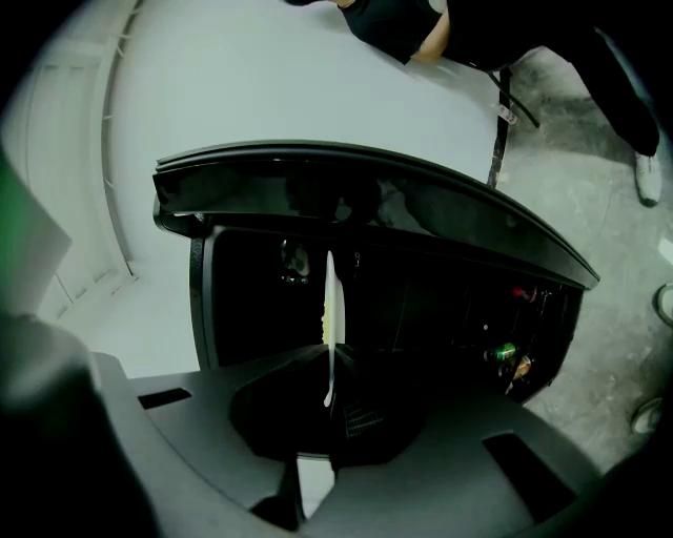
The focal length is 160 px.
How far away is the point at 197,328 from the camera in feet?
0.459

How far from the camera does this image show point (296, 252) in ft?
0.567

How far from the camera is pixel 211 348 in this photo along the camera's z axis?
146mm

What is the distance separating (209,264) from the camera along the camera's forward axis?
0.138 metres

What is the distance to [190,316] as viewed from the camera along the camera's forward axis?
0.139 meters

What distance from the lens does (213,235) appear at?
13.6 centimetres

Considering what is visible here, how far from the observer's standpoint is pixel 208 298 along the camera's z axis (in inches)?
5.56
